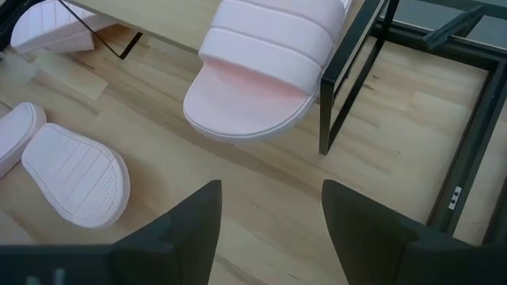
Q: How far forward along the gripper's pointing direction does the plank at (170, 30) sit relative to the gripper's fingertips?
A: About 8.3 inches.
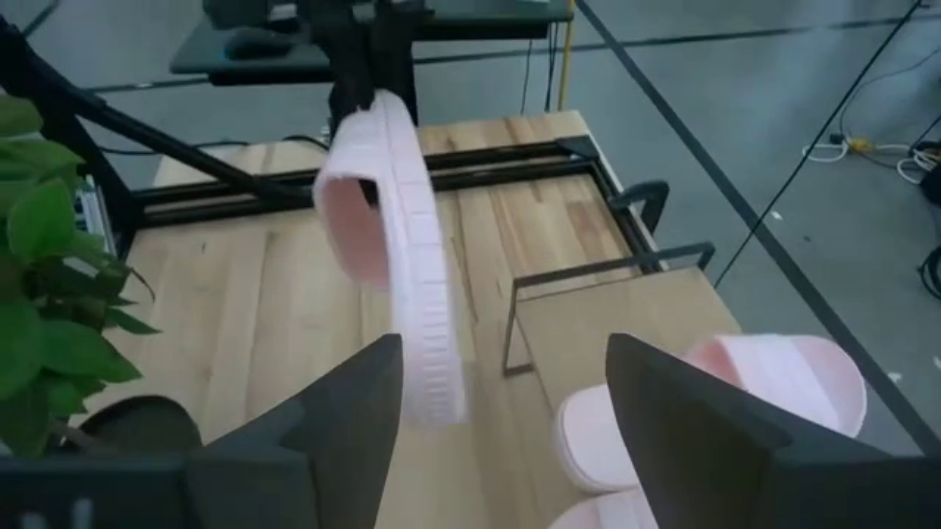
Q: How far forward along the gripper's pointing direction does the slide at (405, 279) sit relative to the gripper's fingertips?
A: About 4.3 inches.
